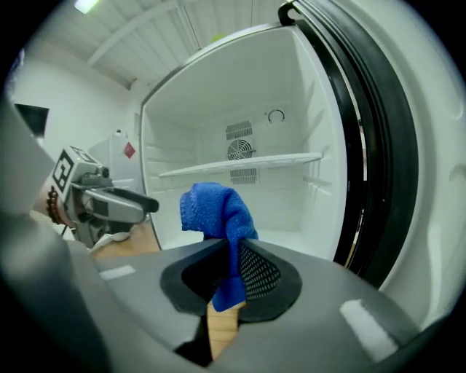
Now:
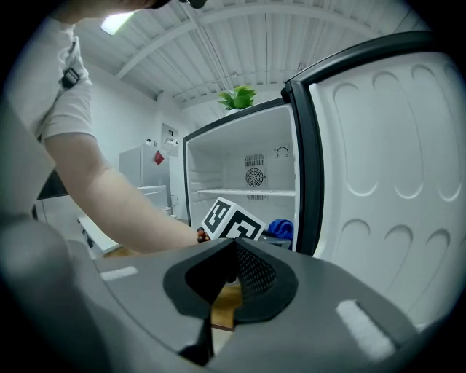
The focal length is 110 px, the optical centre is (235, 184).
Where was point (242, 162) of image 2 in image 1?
[222, 135]
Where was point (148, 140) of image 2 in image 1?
[118, 131]
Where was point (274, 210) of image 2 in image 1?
[270, 195]
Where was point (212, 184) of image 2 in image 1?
[181, 166]
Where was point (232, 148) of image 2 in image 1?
[208, 118]
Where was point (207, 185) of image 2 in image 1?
[173, 167]
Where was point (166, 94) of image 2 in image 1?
[140, 82]
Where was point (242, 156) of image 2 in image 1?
[222, 127]
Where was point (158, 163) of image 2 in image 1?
[129, 156]
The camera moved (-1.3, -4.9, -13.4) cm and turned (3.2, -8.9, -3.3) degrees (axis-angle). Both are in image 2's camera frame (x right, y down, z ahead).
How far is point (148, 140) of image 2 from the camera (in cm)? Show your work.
Same point in image 1: (118, 131)
Lens distortion: too large to triangulate
Depth ≈ 124.2 cm
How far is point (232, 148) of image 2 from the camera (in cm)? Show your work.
Same point in image 1: (208, 118)
Lens distortion: too large to triangulate
Depth ≈ 50.0 cm
